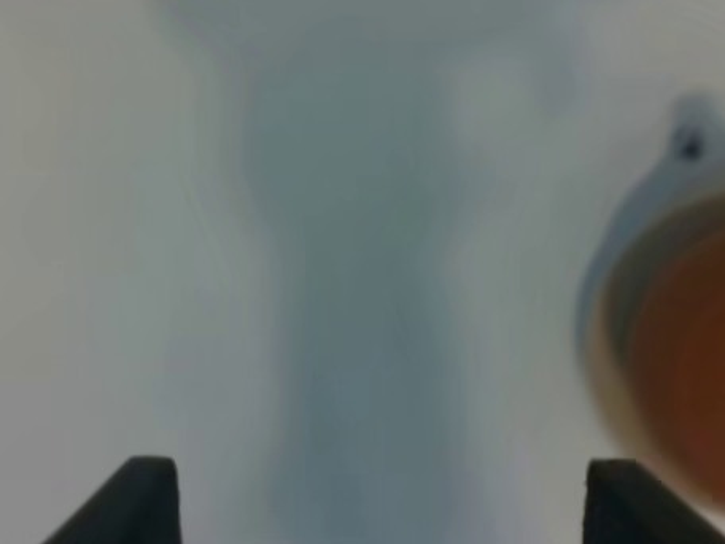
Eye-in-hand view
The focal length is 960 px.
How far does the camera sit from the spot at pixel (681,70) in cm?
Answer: 31.1
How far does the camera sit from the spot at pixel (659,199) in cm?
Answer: 31.6
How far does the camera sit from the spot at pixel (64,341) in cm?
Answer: 36.3
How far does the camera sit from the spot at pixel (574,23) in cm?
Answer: 31.6
